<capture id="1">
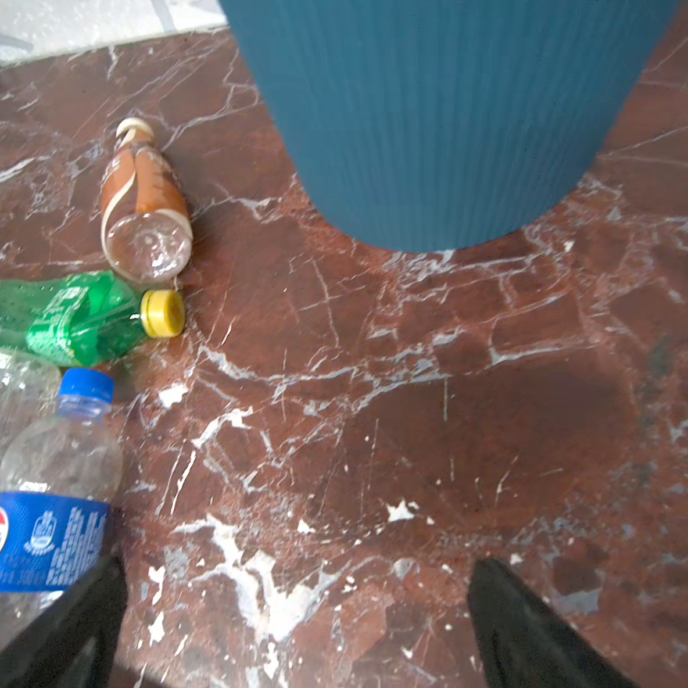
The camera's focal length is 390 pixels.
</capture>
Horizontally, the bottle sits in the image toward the left.
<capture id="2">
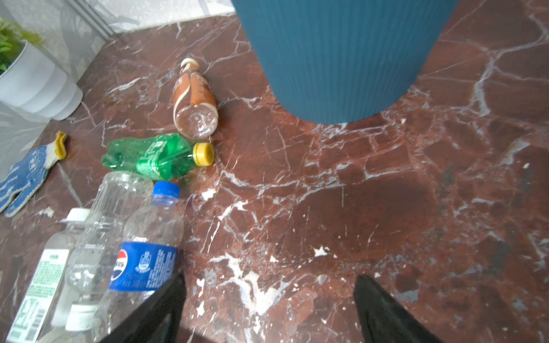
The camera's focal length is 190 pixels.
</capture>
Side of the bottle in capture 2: left.
